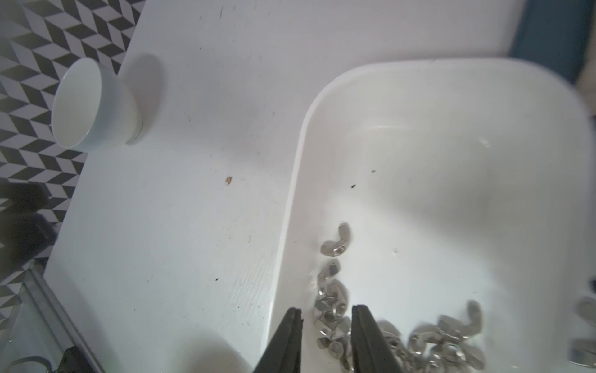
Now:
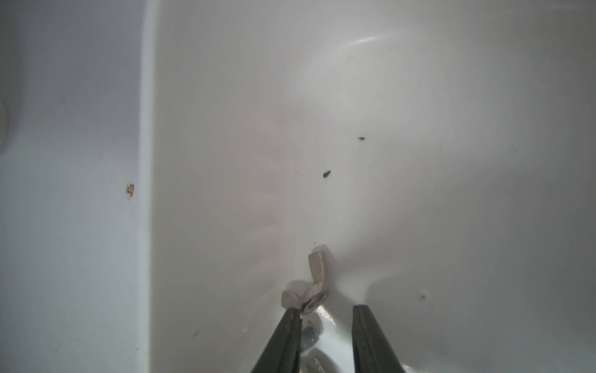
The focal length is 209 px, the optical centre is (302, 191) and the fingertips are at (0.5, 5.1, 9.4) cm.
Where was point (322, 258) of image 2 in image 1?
[346, 228]
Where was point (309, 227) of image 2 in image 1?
[340, 212]
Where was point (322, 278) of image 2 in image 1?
[345, 238]
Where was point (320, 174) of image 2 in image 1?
[350, 185]
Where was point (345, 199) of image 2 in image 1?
[360, 200]
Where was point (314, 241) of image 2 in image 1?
[342, 220]
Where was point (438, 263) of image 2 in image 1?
[401, 235]
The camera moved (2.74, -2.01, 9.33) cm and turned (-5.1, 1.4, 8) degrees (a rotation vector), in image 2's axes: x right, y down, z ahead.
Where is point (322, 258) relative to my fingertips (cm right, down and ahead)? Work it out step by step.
Same point in image 1: (346, 228)
Lens distortion: small
Without the rotation = (346, 228) rotated by (5.1, -1.4, -8) degrees = (344, 203)
Disparity in y = 203 - 258 = -55 px
Pixels from centre = 203 - 191 = 12 px
Depth = (focal length * move down - pixels from centre * move ahead) / disparity = (209 * (-2.01) - 12 * 9.33) / (-55) = (-420.09 - 111.96) / (-55) = -532.05 / (-55) = 9.7 cm
Right of the camera: about 0.9 cm
Down from the camera: about 2.9 cm
From the fingertips = (right, down, depth) - fingertips = (0.9, 2.9, 9.7) - (0.5, 5.1, 9.4) = (0.4, -2.2, 0.3) cm
Between the fingers? no
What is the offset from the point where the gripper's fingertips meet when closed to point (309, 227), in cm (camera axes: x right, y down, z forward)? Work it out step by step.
Same point in image 1: (340, 212)
Lens distortion: small
Without the rotation = (340, 212) rotated by (5.1, -1.4, -8) degrees = (336, 188)
Disparity in y = 188 - 227 = -39 px
Pixels from centre = 188 - 191 = -3 px
Depth = (focal length * move down - pixels from centre * move ahead) / disparity = (209 * (-2.01) - (-3) * 9.33) / (-39) = (-420.09 - (-27.99)) / (-39) = -392.1 / (-39) = 10.1 cm
Right of the camera = (x - centre x) * depth / focal length = (309 - 302) * 10.1 / 209 = 0.3 cm
Down from the camera = (y - centre y) * depth / focal length = (227 - 191) * 10.1 / 209 = 1.7 cm
From the fingertips = (right, down, depth) - fingertips = (0.3, 1.7, 10.1) - (0.5, 5.1, 9.4) = (-0.2, -3.4, 0.7) cm
Between the fingers? no
